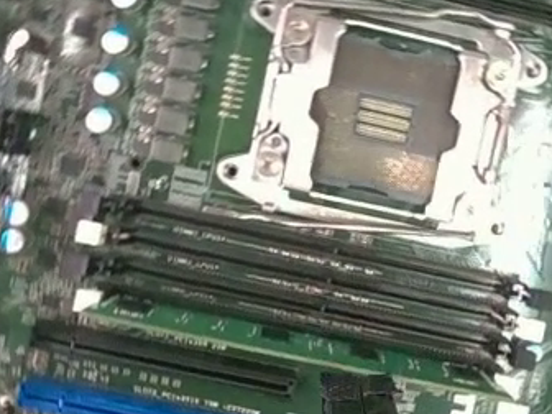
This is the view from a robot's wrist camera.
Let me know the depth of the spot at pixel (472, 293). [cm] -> 21.9 cm.
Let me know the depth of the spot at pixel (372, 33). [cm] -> 21.5 cm.
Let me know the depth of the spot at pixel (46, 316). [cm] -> 23.0 cm.
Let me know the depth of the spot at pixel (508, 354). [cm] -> 20.9 cm.
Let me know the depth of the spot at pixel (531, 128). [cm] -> 21.6 cm.
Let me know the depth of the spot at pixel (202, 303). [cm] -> 22.3 cm.
